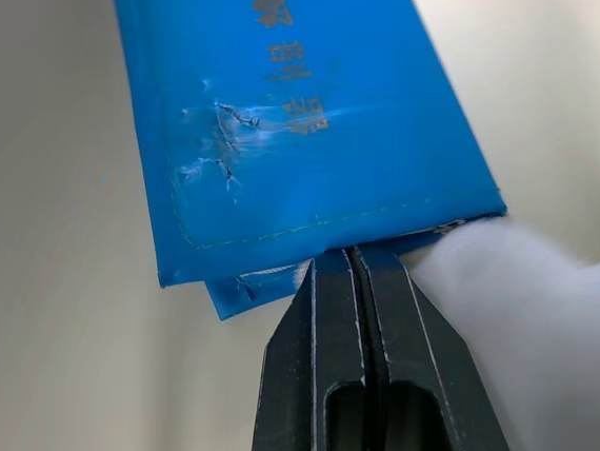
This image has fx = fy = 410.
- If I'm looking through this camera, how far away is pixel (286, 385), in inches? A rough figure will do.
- 2 inches
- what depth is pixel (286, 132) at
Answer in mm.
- 104 millimetres
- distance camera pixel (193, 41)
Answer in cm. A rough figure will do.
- 11 centimetres
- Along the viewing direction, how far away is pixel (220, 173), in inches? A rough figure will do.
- 4 inches
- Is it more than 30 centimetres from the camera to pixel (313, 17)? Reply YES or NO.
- NO
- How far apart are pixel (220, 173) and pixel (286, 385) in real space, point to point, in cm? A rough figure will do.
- 6 centimetres
